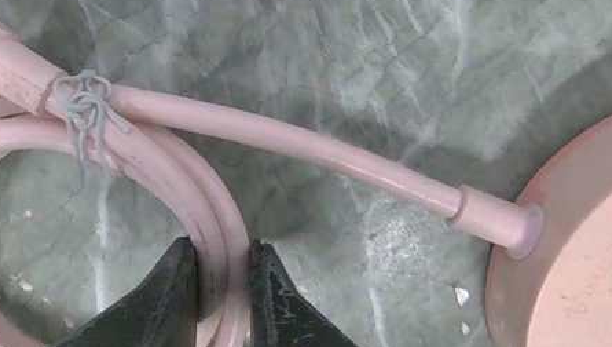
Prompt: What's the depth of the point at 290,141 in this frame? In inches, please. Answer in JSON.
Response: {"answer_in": 5.2}

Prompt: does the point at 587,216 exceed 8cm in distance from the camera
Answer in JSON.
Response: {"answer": true}

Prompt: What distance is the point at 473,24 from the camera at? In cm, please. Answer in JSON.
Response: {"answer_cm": 14.4}

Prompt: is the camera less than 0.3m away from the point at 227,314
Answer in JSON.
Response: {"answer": true}

